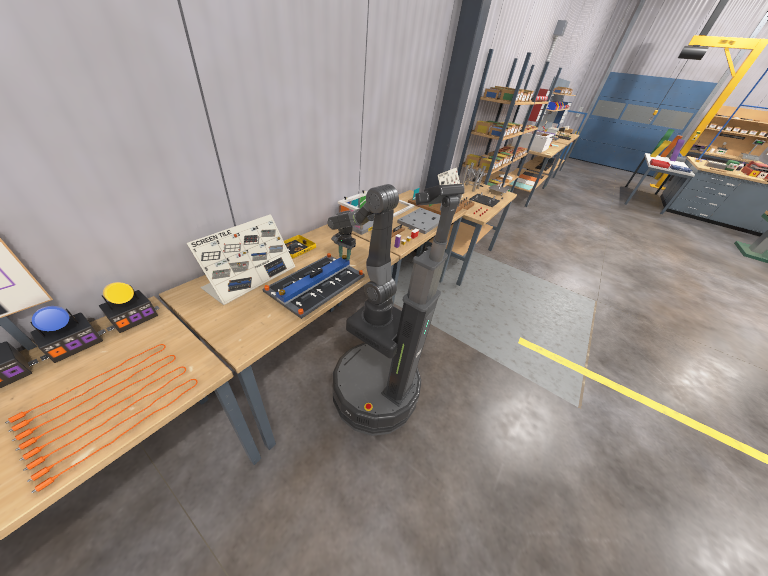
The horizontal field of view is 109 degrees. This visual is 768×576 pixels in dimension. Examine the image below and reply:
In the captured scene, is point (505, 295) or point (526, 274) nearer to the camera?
point (505, 295)

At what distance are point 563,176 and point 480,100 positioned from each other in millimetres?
5529

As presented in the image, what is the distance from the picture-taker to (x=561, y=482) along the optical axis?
1589 millimetres

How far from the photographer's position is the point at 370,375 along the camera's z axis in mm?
1713

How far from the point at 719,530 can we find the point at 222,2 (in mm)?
3409

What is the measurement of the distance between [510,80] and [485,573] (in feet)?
15.522

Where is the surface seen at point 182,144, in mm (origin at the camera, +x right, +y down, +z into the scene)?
(-812, -579, 1112)

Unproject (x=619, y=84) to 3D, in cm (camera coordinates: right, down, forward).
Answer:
(679.1, -586.8, 795.5)

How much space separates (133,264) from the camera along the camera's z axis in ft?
3.800

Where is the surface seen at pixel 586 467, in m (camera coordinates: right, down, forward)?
(1.224, 1.085, 1.668)

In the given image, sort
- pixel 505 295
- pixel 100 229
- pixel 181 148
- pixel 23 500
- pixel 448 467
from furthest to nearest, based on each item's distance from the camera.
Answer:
pixel 505 295 > pixel 448 467 > pixel 181 148 > pixel 100 229 > pixel 23 500

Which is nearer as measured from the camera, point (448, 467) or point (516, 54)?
point (448, 467)

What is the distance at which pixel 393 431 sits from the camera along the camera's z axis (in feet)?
5.611

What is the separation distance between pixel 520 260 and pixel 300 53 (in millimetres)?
3193

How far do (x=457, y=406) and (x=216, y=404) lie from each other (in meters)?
1.559

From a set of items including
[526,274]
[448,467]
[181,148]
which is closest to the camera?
[181,148]

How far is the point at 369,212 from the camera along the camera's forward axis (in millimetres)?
1137

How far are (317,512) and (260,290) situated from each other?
113.6cm

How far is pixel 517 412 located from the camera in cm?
189.9

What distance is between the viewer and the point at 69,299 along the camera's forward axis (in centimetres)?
104.1

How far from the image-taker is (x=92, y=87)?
0.863 metres

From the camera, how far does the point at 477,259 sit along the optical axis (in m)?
3.450

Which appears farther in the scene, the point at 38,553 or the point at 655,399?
the point at 655,399
